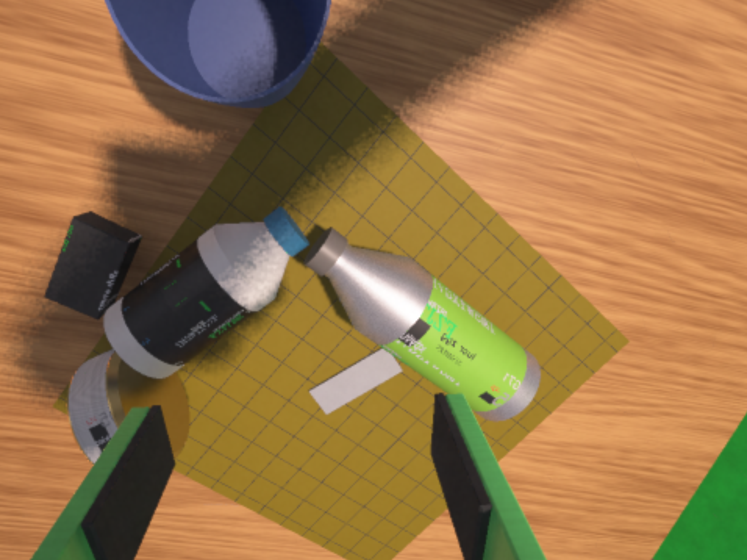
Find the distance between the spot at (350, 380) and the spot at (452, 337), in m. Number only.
0.104
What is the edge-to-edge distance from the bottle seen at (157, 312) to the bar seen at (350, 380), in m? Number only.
0.091
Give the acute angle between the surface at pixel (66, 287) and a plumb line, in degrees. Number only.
90
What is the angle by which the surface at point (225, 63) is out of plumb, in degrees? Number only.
90
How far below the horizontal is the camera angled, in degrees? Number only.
70
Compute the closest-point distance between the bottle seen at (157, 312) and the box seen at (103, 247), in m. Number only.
0.006
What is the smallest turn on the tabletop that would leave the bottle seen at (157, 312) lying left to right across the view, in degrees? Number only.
34
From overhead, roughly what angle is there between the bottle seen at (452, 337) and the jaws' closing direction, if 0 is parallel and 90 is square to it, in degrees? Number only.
40
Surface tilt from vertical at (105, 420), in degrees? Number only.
66
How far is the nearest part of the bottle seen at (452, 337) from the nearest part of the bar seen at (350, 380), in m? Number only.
0.015
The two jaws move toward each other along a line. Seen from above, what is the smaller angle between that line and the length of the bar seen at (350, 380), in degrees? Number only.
29
